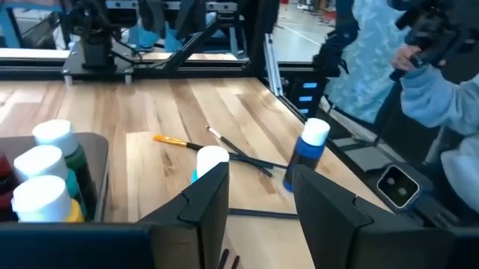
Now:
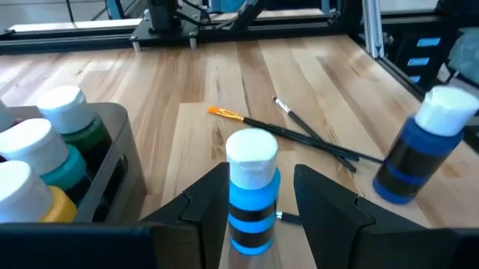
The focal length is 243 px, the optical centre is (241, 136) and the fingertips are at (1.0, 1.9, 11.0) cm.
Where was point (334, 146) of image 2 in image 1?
[255, 159]
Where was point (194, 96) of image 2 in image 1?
[138, 126]
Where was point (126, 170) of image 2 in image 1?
[108, 188]
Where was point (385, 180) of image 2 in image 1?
[290, 178]
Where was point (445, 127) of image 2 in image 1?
[316, 140]
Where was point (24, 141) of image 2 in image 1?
[45, 162]
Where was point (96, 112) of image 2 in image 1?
[79, 140]
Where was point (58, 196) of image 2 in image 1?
[74, 204]
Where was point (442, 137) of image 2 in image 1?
[316, 146]
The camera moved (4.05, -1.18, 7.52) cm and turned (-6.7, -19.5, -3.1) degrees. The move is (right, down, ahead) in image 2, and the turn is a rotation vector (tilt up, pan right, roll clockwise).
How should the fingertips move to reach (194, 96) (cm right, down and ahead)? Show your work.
In image 1: (138, 126)
Lens distortion: small
Without the rotation = (138, 126) rotated by (6.7, 19.5, 3.1) degrees = (227, 96)
Parallax in x = 227 - 194 = 33 px
Pixels from centre = 227 - 241 = -14 px
Depth = (focal length · move right - pixels from centre · move ahead) / parallax = (243 · 4.05 - (-14) · 7.52) / 33 = (984.15 - (-105.28)) / 33 = 1089.43 / 33 = 33.0 cm
Right of the camera = (x - centre x) · depth / focal length = (194 - 241) · 33.0 / 243 = -6.4 cm
Down from the camera = (y - centre y) · depth / focal length = (96 - 136) · 33.0 / 243 = -5.4 cm
From the fingertips = (right, down, depth) - fingertips = (-6.4, -5.4, 33.0) - (1.0, 1.9, 11.0) = (-7.4, -7.3, 22.0) cm
Between the fingers? no
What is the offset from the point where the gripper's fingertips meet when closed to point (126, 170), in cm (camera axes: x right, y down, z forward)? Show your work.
In image 1: (108, 188)
Lens distortion: small
Without the rotation = (108, 188) rotated by (6.7, 19.5, 3.1) degrees = (201, 150)
Parallax in x = 201 - 126 = 75 px
Pixels from centre = 201 - 241 = -40 px
Depth = (focal length · move right - pixels from centre · move ahead) / parallax = (243 · 4.05 - (-40) · 7.52) / 75 = (984.15 - (-300.8)) / 75 = 1284.95 / 75 = 17.1 cm
Right of the camera = (x - centre x) · depth / focal length = (126 - 241) · 17.1 / 243 = -8.1 cm
Down from the camera = (y - centre y) · depth / focal length = (170 - 136) · 17.1 / 243 = 2.4 cm
From the fingertips = (right, down, depth) - fingertips = (-8.1, 2.4, 17.1) - (1.0, 1.9, 11.0) = (-9.1, 0.5, 6.1) cm
Between the fingers? no
